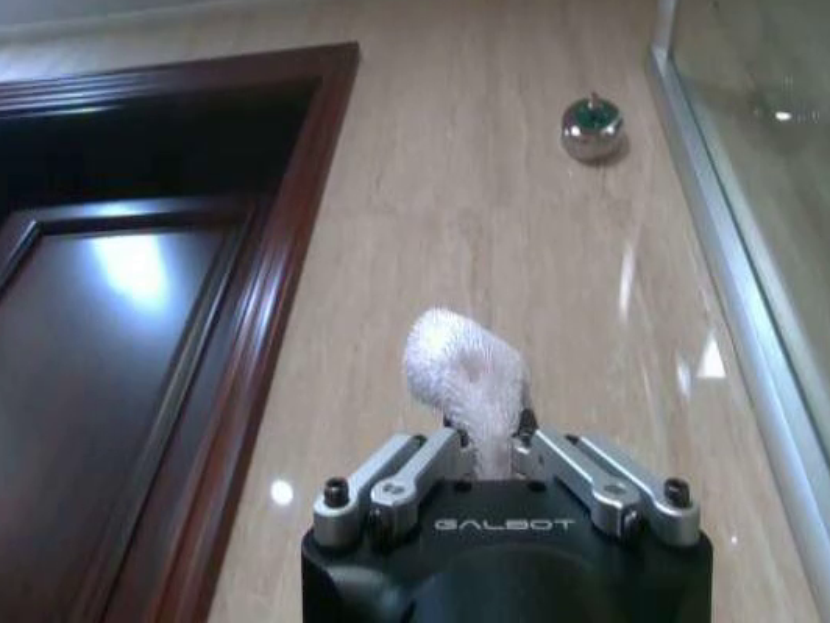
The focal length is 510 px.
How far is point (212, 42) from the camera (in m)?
1.07
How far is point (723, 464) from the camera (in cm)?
46.1
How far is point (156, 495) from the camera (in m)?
0.62
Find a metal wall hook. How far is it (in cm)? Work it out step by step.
Pixel: (592, 130)
Opposite edges: (562, 141), (621, 116)
Span in the image = sqrt((621 - 562)^2 + (141 - 116)^2) = 64 px
Physical span: about 8.8 cm
Depth = focal length * physical span / span in the image = 510 * 8.8 / 64 = 70.1 cm
